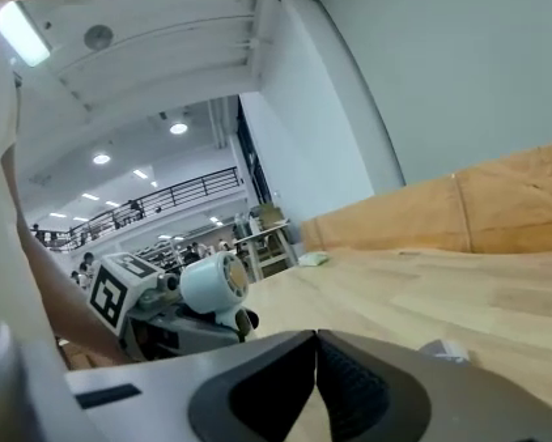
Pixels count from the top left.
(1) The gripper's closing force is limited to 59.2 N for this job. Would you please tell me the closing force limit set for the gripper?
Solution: The gripper's closing force is limited to 59.2 N.
(2) If you measured from the camera, how much farther would the spot at pixel <415, 179> be than the point seen at <213, 281>? Report lengths in m.
Solution: About 0.696 metres.
(3) How far is the spot at pixel <271, 264> from where the picture was taken? Report lengths in m.
Solution: About 2.590 metres.
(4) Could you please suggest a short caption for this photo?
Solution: Gripper at a tabletop in a large hall
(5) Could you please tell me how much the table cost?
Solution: Sorry, the photo can't show that.
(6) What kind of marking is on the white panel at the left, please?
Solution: A black-and-white square fiducial-style marker
